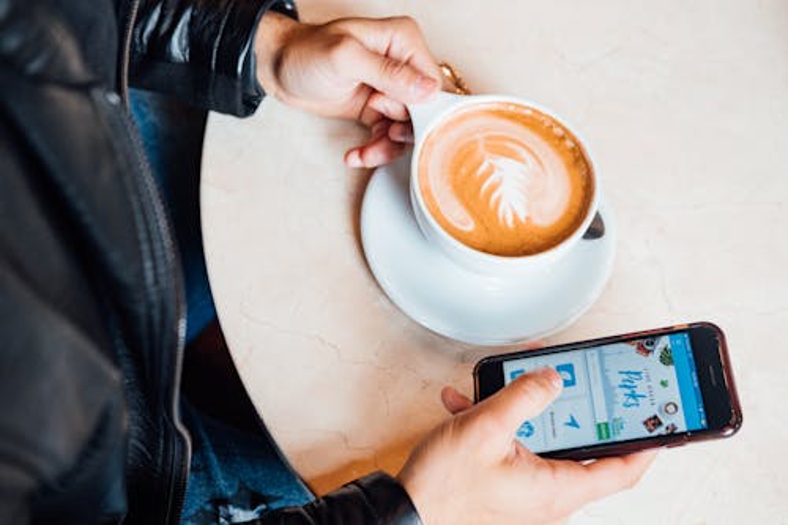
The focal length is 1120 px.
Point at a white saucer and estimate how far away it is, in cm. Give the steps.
Pixel: (472, 290)
Edge pixels: (361, 240), (585, 309)
Size in the image = sqrt((585 - 361)**2 + (309 - 240)**2) = 234 px
True size ~ 13.6 cm
Distance = focal length * true size / size in the image = 1120 * 13.6 / 234 = 65.1 cm
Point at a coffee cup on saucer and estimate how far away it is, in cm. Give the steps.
Pixel: (500, 182)
Edge pixels: (408, 109), (579, 240)
Size in the image = sqrt((579 - 408)**2 + (240 - 109)**2) = 215 px
True size ~ 12.5 cm
Distance = focal length * true size / size in the image = 1120 * 12.5 / 215 = 65.1 cm
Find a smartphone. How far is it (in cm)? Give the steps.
Pixel: (626, 393)
Edge pixels: (478, 399), (733, 383)
Size in the image = sqrt((733 - 478)**2 + (399 - 383)**2) = 256 px
True size ~ 14.0 cm
Distance = focal length * true size / size in the image = 1120 * 14.0 / 256 = 61.2 cm
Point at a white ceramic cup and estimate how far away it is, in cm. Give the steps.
Pixel: (453, 245)
Edge pixels: (423, 104), (539, 270)
Size in the image = sqrt((539 - 423)**2 + (270 - 104)**2) = 203 px
True size ~ 11.4 cm
Distance = focal length * true size / size in the image = 1120 * 11.4 / 203 = 62.9 cm
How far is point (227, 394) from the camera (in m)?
0.770
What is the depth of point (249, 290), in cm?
65.8
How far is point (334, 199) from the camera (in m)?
0.683
